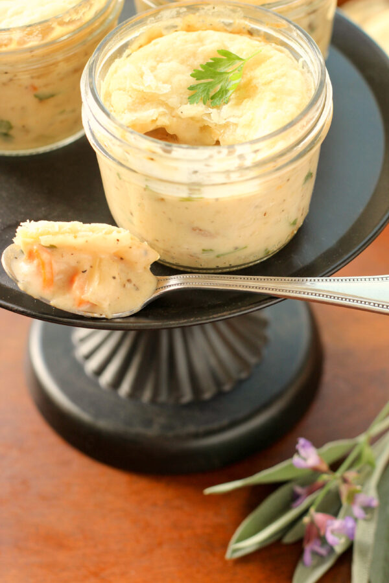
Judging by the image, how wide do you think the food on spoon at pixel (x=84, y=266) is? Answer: ~3.1 cm.
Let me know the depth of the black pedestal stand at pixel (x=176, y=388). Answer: ~47.7 cm.
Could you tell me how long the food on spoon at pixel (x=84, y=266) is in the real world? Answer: ~4.9 cm.
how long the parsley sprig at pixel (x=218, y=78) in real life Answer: ~3.1 cm.
